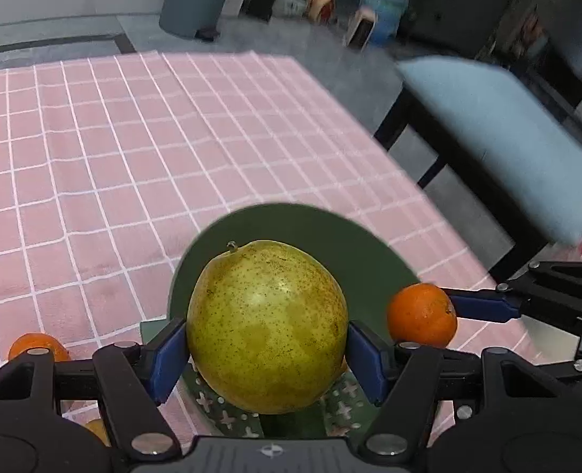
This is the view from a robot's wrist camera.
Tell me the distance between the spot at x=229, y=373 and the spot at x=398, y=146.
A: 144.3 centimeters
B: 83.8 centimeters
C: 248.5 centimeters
A

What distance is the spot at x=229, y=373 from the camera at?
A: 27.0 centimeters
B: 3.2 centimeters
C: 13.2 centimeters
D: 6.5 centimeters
C

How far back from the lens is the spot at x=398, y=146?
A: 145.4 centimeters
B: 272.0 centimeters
A

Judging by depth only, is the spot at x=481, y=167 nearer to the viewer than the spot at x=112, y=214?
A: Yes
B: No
B

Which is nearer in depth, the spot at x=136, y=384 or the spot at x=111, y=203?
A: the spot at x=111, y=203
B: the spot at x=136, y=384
B

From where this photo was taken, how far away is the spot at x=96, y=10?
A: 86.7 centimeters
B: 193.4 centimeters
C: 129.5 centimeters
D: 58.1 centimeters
C

